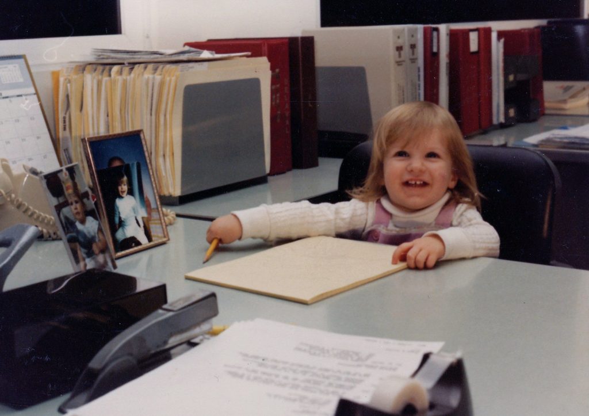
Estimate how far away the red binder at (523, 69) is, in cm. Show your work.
Endpoints: (518, 29), (526, 122)
Real size ≈ 41.5 cm
Apparent size = √((526 - 518)² + (122 - 29)²) = 93 px
Focal length ≈ 680 px
Distance = focal length · real size / apparent size = 680 · 41.5 / 93 = 303.4 cm
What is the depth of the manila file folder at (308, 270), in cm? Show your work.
Endpoints: (185, 277), (404, 264)
Real size ≈ 36.0 cm
Apparent size = √((404 - 185)² + (277 - 264)²) = 219 px
Distance = focal length · real size / apparent size = 680 · 36.0 / 219 = 111.8 cm
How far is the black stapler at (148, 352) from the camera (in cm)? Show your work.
Endpoints: (58, 409), (218, 307)
Real size ≈ 19.5 cm
Apparent size = √((218 - 58)² + (409 - 307)²) = 190 px
Distance = focal length · real size / apparent size = 680 · 19.5 / 190 = 69.8 cm
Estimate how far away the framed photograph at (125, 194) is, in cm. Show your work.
Endpoints: (112, 133), (140, 251)
Real size ≈ 22.9 cm
Apparent size = √((140 - 112)² + (251 - 133)²) = 121 px
Distance = focal length · real size / apparent size = 680 · 22.9 / 121 = 128.7 cm
